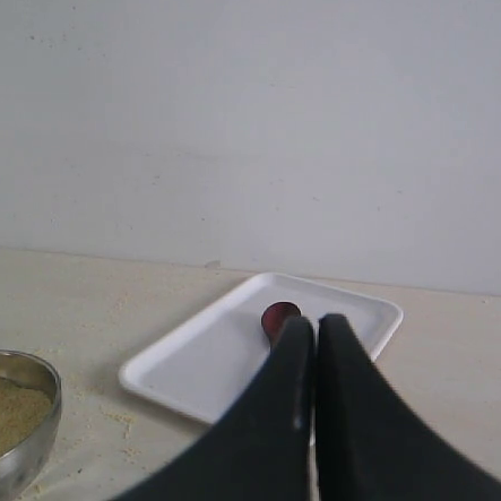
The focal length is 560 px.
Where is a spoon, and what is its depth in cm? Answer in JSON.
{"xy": [278, 311], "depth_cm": 59.5}
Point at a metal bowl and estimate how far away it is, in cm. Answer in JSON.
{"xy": [1, 478], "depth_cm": 32.7}
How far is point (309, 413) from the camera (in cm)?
8.2
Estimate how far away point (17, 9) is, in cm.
65.5
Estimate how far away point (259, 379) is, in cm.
8.9
